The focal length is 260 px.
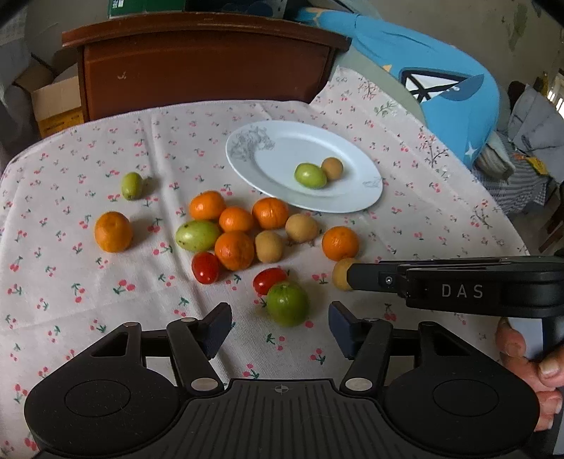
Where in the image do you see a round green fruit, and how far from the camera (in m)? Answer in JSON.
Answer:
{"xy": [287, 304], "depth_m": 0.173}

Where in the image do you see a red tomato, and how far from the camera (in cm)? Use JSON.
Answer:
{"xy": [270, 280], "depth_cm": 19.5}

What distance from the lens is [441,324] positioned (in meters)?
0.215

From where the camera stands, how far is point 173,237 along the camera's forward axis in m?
0.219

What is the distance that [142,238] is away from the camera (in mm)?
211

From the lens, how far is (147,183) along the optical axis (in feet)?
0.839

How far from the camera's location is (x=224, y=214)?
0.219 meters

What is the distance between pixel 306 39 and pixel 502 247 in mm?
468

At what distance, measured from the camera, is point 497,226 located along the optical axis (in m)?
0.290

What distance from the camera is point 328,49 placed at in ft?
1.322

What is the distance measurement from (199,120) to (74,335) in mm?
339

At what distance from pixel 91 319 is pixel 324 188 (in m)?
0.275

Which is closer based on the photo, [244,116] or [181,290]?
[181,290]

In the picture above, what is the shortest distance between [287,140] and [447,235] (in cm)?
26.6

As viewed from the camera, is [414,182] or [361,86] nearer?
[414,182]

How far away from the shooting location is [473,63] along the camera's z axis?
229 millimetres

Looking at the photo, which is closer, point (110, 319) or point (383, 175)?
point (110, 319)

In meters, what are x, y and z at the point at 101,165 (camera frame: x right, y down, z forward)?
(-0.224, -0.096, 0.258)

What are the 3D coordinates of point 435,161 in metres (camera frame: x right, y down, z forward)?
(0.226, -0.121, 0.329)
